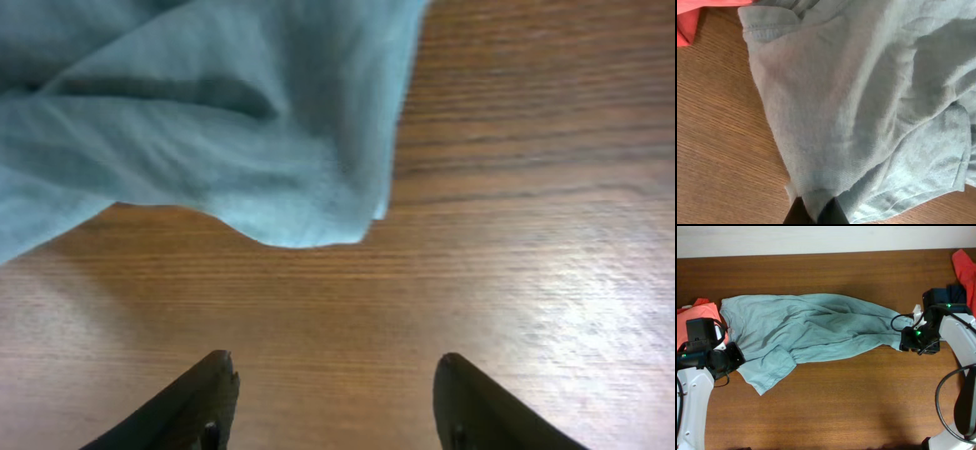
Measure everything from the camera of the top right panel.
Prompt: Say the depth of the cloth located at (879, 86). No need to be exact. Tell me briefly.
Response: About 19 cm from the camera.

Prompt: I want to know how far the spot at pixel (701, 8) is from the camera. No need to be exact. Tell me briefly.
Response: Estimated at 18 cm.

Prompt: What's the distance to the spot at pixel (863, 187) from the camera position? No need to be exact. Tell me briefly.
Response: 20 cm.

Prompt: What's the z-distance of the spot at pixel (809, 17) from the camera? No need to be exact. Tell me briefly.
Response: I'd say 18 cm.

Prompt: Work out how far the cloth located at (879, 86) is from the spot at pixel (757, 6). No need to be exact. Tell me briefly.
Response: Around 11 cm, point to point.

